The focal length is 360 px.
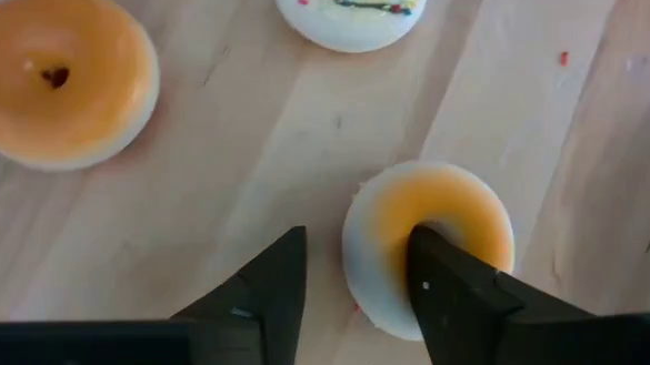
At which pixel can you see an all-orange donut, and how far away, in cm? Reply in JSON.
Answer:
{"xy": [65, 77], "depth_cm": 9.0}

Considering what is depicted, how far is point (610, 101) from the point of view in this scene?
11.5 centimetres

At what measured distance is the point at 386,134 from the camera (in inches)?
4.31

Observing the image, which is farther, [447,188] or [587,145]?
[587,145]

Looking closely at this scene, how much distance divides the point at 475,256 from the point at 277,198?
55 millimetres

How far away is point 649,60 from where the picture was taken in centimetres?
11.7

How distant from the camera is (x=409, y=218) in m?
0.09

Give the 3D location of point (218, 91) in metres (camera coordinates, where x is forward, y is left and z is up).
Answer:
(0.108, 0.032, 0.027)

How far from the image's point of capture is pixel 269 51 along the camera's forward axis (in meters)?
0.11

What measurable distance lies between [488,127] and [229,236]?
3.34 inches

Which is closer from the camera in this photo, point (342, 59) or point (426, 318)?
point (426, 318)

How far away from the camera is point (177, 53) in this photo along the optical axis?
109mm

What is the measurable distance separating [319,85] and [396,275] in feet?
0.20

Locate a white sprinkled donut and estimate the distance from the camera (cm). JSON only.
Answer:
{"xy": [352, 9], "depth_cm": 10.1}

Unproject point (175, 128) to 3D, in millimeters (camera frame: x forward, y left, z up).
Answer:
(106, 44, 16)

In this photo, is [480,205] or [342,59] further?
[342,59]

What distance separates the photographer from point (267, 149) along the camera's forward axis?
0.351 ft

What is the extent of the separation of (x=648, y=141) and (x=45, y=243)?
18.4 centimetres

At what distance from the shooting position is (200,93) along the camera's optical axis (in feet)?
0.35
